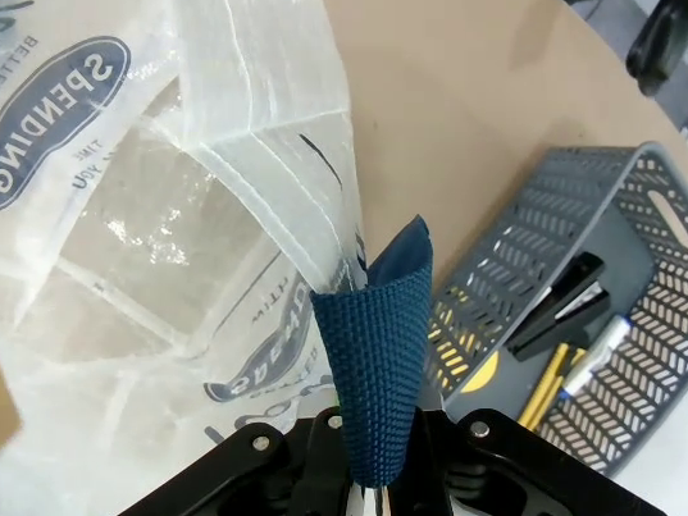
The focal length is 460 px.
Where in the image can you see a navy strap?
[379, 323]

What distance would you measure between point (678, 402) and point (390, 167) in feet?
1.192

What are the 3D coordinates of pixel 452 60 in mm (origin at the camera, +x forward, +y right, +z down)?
(360, 92, -164)

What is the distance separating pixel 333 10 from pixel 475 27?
0.401 feet

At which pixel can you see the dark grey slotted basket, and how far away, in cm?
[661, 272], 44.1 cm

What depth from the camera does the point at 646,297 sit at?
1.479ft

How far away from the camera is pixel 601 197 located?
0.950ft

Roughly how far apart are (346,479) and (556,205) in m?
0.309

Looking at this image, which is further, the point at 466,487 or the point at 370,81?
the point at 370,81

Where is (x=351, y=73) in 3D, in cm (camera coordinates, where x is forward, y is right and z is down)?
(35.2, 0.7, -14.6)

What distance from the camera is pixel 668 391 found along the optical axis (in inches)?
14.67

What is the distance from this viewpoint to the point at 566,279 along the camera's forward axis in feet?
1.362

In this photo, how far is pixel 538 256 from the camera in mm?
314

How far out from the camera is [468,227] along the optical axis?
0.402 metres

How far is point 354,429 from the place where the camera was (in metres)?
0.086

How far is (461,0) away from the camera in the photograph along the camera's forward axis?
347 mm

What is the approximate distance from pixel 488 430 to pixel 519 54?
0.369 metres

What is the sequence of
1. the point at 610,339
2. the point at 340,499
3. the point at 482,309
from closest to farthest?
the point at 340,499 → the point at 482,309 → the point at 610,339

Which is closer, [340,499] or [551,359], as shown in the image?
[340,499]
